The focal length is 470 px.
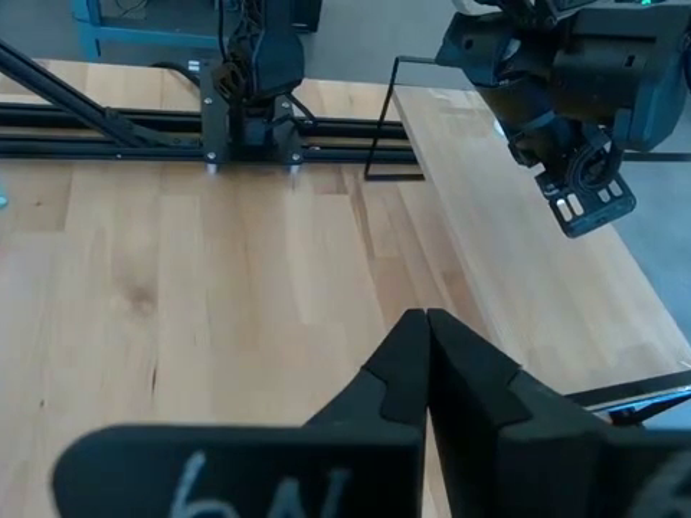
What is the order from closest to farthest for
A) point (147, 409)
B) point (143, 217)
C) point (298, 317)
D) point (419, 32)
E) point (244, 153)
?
point (147, 409)
point (298, 317)
point (143, 217)
point (244, 153)
point (419, 32)

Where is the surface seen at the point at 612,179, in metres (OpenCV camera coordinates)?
(0.202, -0.060, 0.333)

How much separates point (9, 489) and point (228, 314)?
0.223 meters

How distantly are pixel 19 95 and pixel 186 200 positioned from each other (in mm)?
261

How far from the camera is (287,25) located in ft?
1.653

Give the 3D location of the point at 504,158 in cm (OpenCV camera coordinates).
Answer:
(18.3, -11.5, 51.4)

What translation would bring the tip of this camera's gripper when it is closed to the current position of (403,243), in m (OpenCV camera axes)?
(0.060, -0.037, 0.498)

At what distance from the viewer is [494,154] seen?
1.687 feet

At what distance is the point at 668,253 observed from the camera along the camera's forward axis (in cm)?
208.2

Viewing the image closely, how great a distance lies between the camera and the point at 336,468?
0.109 feet

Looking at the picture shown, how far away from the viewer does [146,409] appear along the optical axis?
16.88 inches

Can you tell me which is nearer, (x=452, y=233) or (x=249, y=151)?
(x=452, y=233)

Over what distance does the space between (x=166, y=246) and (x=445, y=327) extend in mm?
492

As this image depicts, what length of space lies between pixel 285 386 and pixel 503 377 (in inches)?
16.55

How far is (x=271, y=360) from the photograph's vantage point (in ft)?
1.570

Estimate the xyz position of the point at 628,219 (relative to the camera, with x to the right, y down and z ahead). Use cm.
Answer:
(139.5, -19.5, 216.4)

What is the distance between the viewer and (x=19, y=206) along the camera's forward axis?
52.3cm

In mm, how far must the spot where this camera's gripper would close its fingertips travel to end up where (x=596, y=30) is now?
245

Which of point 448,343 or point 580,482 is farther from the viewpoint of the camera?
point 448,343

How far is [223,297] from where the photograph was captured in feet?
1.672

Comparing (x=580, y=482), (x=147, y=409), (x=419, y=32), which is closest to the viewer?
(x=580, y=482)

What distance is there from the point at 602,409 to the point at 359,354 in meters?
0.249

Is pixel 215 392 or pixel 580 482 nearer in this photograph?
pixel 580 482

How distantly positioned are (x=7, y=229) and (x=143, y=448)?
0.583 m

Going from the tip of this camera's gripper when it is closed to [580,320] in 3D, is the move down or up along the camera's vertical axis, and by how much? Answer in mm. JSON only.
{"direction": "down", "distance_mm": 38}

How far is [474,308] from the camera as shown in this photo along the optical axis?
0.568m

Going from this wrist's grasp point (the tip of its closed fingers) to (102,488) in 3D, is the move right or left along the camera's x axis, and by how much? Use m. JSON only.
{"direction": "left", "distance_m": 0.036}
